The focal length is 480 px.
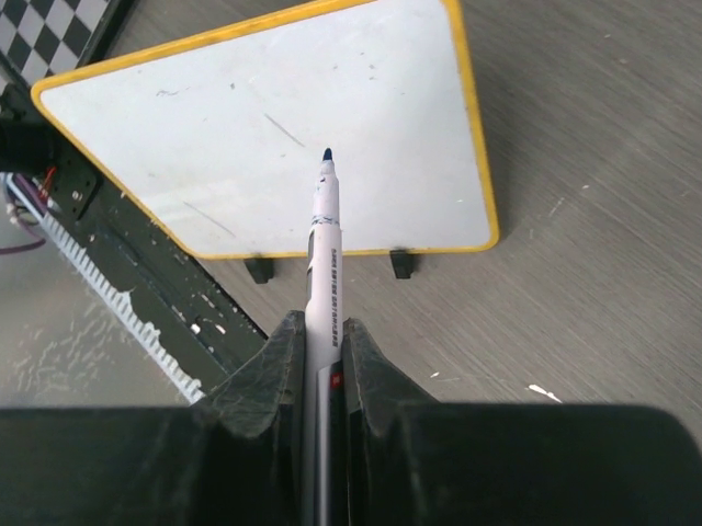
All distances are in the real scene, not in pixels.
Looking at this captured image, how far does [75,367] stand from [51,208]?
8.03 inches

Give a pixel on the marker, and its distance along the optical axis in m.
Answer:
(323, 236), 0.138 m

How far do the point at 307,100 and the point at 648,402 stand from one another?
33.0 centimetres

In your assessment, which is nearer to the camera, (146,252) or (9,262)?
(146,252)

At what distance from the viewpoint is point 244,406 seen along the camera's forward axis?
0.079 meters

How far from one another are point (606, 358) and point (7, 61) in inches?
28.56

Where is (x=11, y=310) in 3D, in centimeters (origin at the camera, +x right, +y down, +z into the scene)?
(-46.7, 6.5, 63.0)

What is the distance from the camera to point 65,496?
0.030m

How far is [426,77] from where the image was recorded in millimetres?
251

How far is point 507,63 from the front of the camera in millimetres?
374

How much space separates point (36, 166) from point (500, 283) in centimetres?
53.5

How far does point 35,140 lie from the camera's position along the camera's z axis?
538 mm

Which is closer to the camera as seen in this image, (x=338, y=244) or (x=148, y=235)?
(x=338, y=244)

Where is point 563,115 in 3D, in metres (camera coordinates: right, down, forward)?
(0.160, -0.111, 0.363)

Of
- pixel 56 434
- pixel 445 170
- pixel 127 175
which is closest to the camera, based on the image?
pixel 56 434

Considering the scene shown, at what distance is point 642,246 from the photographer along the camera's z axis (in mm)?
352

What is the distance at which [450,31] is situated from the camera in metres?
0.227

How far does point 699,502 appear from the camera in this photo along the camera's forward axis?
3.1cm
